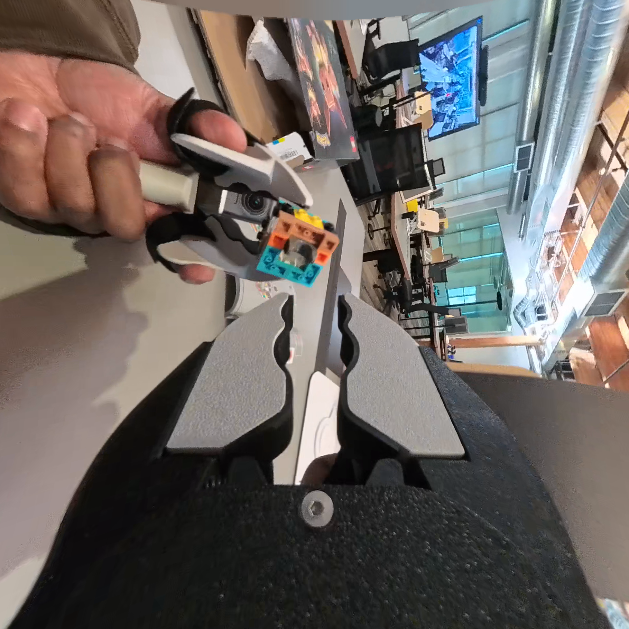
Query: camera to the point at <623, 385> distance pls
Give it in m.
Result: 3.930
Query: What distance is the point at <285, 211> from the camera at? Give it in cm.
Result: 13.6
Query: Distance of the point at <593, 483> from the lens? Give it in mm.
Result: 414
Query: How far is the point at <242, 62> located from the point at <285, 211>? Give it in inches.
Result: 16.4
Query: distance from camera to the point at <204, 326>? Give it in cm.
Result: 29.8
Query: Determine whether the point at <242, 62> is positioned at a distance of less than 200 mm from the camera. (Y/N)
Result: N
